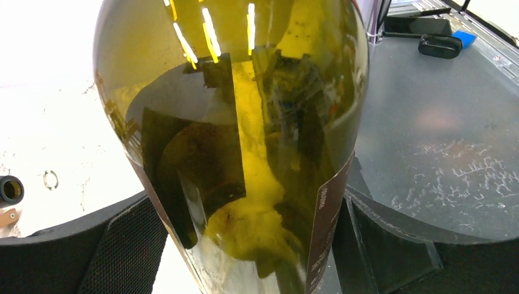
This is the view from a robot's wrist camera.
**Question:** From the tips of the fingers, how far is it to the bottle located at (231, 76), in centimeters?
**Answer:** 9.6

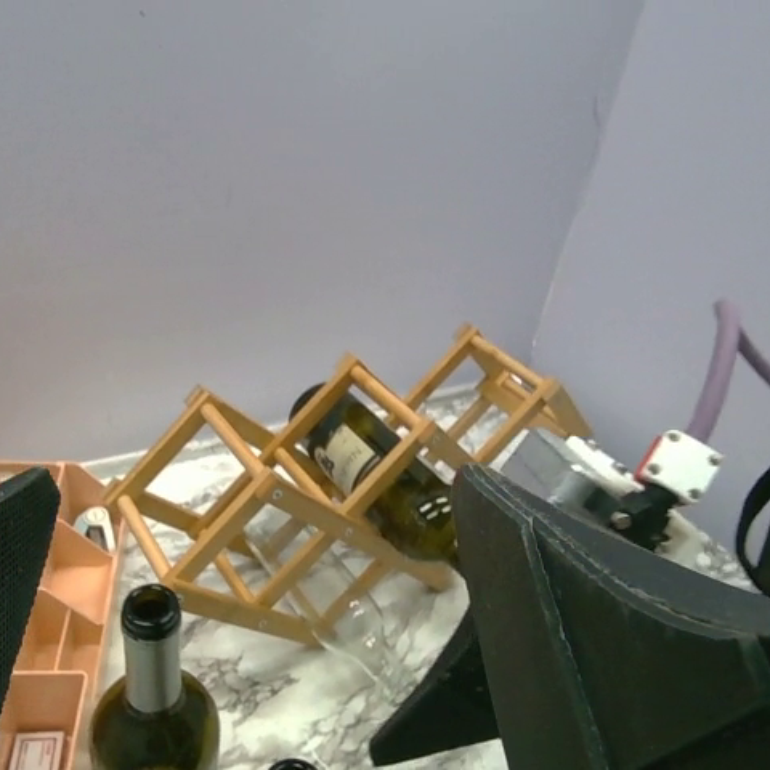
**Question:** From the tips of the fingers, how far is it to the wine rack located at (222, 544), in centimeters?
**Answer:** 36.8

